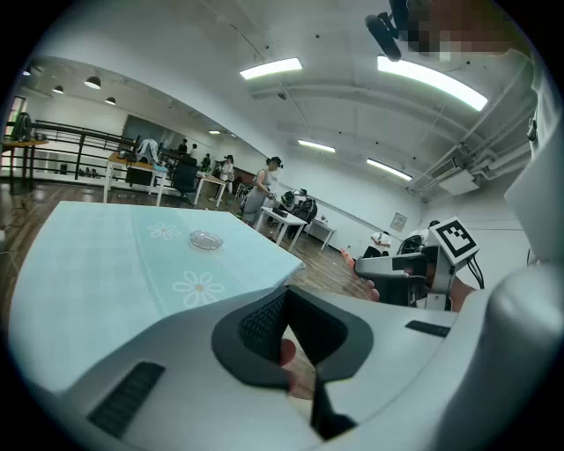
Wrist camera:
Which is the closer of the two, the spot at pixel column 260, row 151 or the spot at pixel column 267, row 106?
Answer:
spot at pixel column 267, row 106
Is the spot at pixel column 310, row 110 nearer the camera than the spot at pixel column 406, row 219 is? Write 1 for yes and 0 for no.
Answer:
1
Let me check the distance from the spot at pixel column 267, row 106 to the spot at pixel column 310, row 110. [meters] Roughly is fine.
Answer:
1.3
Camera-to-spot at pixel column 307, row 117 range, in meters? Roughly is fine.
Answer:
3.1
Are the camera and the spot at pixel column 360, row 255 more than 9.1 m apart? Write 1 for yes and 0 for no.
Answer:
0
distance camera the spot at pixel column 291, row 107
[meters] Roughly is fine.
Answer:
2.9
So how far is the spot at pixel column 291, row 107 from the spot at pixel column 307, row 117, in meters? Roughly is fine.
Answer:
0.5
